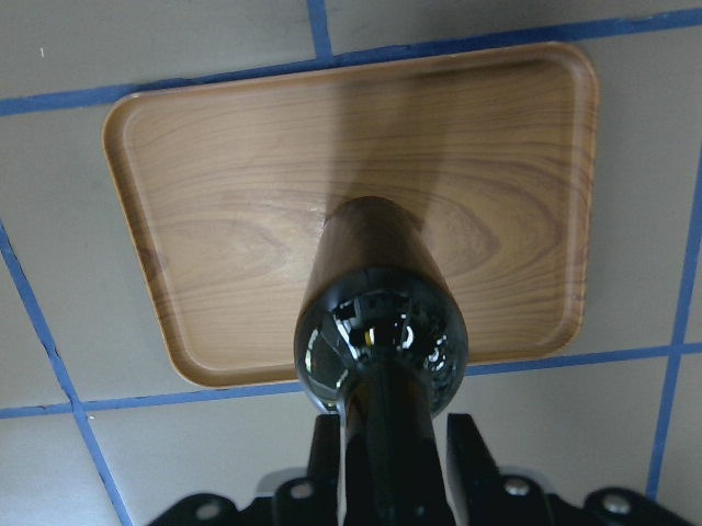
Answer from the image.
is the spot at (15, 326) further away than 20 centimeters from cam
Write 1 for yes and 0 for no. 1
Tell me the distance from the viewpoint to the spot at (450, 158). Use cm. 33.4
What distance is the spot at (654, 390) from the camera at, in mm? 415
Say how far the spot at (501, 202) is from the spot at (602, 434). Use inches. 9.3
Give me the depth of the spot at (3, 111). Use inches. 12.7
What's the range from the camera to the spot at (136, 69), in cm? 31.2
